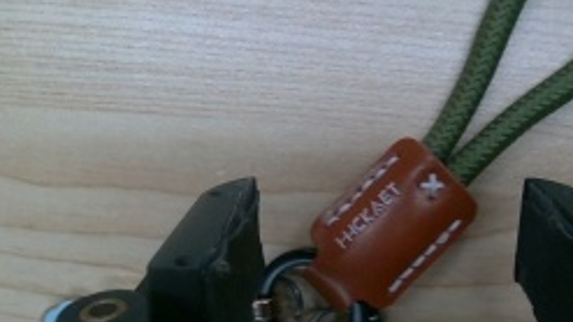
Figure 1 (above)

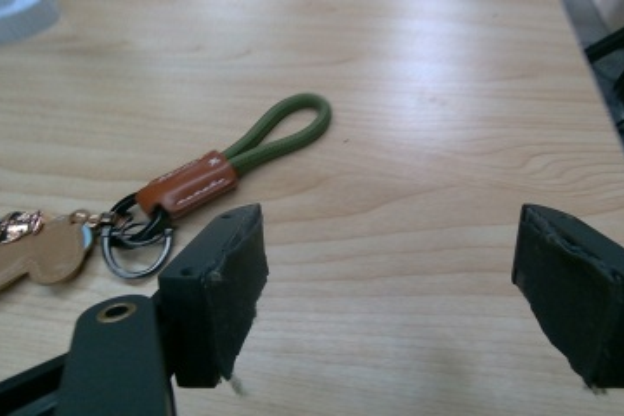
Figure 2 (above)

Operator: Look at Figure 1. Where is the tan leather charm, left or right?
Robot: right
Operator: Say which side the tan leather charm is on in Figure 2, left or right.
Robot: left
